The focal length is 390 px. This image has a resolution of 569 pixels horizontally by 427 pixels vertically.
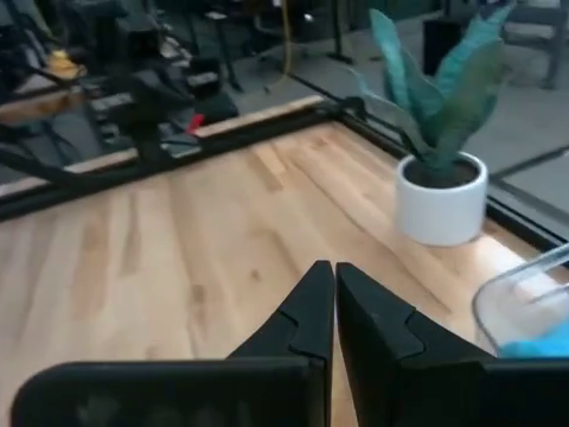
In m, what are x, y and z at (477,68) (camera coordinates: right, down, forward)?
(0.155, -0.116, 0.300)

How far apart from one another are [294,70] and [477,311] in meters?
3.80

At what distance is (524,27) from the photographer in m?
3.16

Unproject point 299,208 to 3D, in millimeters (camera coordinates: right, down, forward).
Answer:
(22, -7, 545)

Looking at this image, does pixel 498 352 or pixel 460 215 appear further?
pixel 460 215

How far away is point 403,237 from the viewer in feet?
1.47

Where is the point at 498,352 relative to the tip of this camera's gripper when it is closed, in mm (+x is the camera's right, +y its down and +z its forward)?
(156, 93, 190)

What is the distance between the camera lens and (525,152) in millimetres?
2135

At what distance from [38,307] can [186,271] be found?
17.8 cm

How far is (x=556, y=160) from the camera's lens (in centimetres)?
200.4

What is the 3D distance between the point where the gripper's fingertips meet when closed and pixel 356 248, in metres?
0.35

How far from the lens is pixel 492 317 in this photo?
334mm

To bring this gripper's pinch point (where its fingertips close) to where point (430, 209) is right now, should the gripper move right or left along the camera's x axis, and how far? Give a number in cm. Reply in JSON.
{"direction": "right", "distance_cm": 13.9}

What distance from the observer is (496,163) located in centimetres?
210.1

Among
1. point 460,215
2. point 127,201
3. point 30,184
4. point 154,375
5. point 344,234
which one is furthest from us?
point 30,184

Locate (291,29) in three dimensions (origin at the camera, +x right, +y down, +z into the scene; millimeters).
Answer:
(75, -1927, 4030)

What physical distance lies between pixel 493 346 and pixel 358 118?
1.734ft

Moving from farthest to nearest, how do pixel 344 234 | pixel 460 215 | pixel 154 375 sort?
1. pixel 344 234
2. pixel 460 215
3. pixel 154 375

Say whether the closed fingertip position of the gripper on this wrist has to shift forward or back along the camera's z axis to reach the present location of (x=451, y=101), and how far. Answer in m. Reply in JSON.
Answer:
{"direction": "forward", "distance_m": 0.229}

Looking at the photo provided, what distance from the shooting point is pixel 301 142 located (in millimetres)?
732

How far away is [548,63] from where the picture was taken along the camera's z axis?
116.27 inches

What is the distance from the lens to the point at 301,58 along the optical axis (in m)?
4.22

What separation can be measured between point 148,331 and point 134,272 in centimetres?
11.2

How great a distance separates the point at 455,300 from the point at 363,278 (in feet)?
1.01

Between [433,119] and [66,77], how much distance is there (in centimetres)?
176.2

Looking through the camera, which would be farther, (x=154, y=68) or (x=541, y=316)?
(x=154, y=68)
